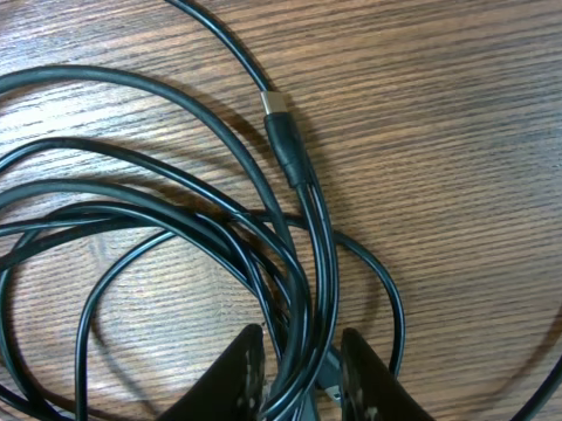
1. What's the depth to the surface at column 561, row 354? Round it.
Close to 0.13 m.
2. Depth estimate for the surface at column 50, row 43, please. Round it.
The surface at column 50, row 43 sits about 0.12 m away.
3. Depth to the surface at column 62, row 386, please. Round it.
Roughly 0.14 m.
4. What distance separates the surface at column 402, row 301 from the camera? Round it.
Close to 0.13 m.
